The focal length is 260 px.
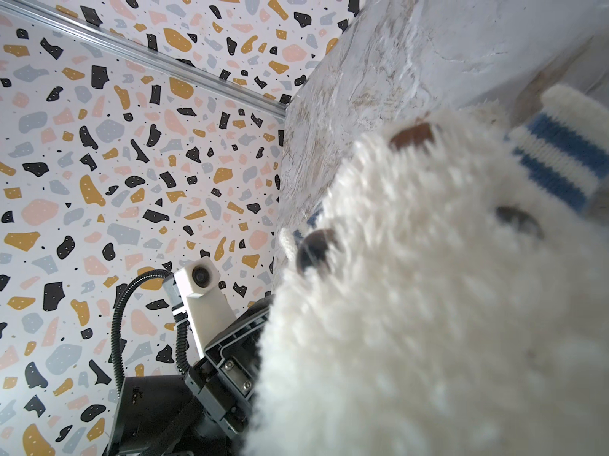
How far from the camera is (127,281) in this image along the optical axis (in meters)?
0.63

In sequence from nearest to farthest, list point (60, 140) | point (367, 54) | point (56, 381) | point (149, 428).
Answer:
point (149, 428), point (367, 54), point (56, 381), point (60, 140)

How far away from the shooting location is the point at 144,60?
2.243ft

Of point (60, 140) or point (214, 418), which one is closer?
point (214, 418)

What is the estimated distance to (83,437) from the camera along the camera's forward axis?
557 mm

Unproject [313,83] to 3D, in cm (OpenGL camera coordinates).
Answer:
(2.4, 34.9, -65.7)

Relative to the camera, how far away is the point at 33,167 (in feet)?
1.89

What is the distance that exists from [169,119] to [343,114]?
500mm

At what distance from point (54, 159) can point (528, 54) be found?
2.845ft

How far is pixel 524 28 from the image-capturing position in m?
0.25

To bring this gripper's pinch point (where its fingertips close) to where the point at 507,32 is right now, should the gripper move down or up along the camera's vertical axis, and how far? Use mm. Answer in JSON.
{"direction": "up", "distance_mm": 236}

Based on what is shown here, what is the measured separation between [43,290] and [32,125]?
350 millimetres

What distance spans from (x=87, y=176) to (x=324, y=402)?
785mm

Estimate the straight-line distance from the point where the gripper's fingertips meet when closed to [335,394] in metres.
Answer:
0.04

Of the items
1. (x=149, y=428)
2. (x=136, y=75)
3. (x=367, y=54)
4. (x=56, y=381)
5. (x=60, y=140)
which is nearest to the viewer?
(x=149, y=428)

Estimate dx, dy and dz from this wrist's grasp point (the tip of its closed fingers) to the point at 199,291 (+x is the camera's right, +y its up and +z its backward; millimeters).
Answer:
(-97, -7, -148)

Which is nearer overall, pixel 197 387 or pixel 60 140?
pixel 197 387

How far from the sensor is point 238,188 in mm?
777

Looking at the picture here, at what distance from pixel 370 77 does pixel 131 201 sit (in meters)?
0.62

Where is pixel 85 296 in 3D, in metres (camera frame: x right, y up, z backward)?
(-0.502, -0.146, -0.590)

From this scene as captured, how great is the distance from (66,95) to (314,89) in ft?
1.97

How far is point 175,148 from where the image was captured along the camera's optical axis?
2.337ft

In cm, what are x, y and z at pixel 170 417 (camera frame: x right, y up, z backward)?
(-12.5, -16.6, -24.2)

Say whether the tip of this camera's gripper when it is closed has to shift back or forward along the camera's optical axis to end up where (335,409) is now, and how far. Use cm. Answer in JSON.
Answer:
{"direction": "back", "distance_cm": 3.5}

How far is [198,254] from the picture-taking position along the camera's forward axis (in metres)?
0.71

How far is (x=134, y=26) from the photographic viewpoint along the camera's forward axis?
2.045ft

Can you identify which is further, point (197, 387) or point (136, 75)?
point (136, 75)
